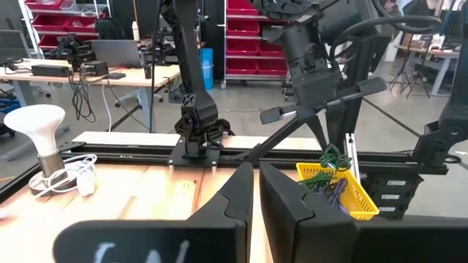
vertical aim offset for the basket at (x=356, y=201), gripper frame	down by 22.2 centimetres
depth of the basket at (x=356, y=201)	45.3 centimetres
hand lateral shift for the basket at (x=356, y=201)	right by 22.1 centimetres
